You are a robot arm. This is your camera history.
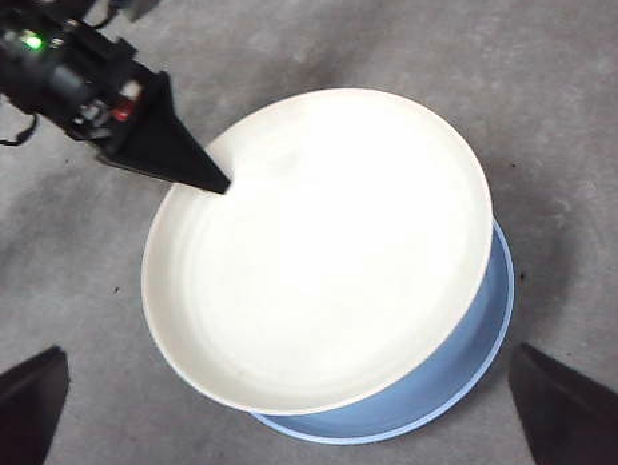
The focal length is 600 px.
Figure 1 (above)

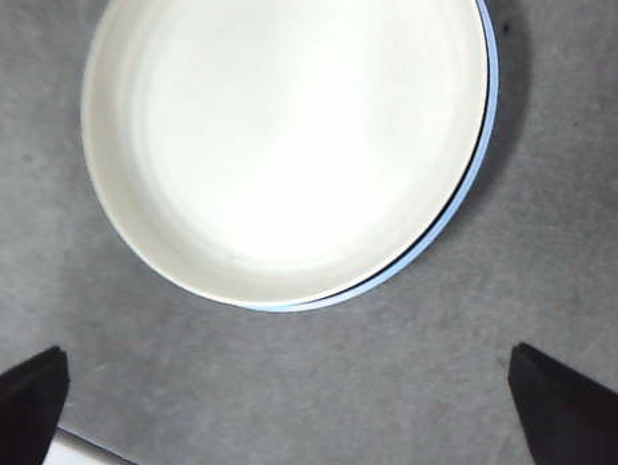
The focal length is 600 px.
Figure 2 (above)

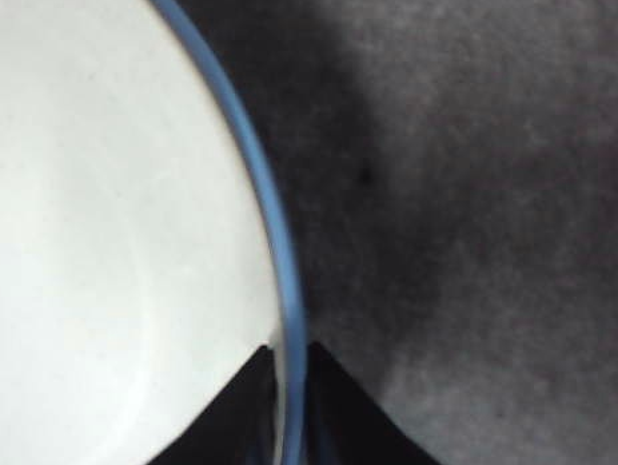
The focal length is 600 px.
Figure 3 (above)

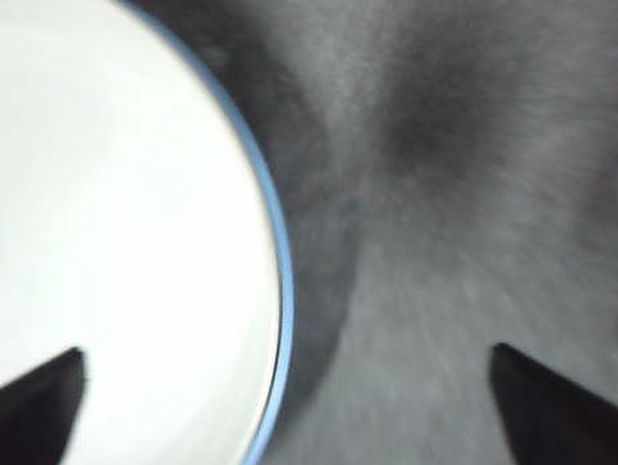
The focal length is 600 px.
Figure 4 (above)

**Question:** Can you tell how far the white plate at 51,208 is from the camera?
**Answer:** 19.6 cm

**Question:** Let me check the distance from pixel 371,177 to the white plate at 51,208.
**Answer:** 10.5 cm

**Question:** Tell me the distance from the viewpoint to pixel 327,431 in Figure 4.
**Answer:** 18.9 cm

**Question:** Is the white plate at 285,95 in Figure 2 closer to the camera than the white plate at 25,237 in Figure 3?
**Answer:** no

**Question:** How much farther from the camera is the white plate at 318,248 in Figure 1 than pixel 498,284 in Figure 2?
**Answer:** 9.4 cm

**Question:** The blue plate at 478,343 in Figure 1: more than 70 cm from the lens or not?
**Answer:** no

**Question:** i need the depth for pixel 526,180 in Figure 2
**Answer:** 26.5 cm

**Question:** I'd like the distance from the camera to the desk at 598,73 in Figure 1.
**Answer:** 44.3 cm

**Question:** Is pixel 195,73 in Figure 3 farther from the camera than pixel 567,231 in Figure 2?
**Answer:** no

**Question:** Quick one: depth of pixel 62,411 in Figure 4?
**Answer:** 11.2 cm

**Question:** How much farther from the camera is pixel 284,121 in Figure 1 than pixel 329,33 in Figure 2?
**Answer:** 7.8 cm

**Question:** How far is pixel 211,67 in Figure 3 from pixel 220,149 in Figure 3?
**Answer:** 1.7 cm

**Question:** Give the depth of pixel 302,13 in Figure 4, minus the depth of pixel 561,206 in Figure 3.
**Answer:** 6.1 cm

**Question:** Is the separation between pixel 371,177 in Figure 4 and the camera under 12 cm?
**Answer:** no

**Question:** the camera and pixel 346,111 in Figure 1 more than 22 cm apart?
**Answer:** yes

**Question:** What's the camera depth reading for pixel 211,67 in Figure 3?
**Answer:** 12.5 cm

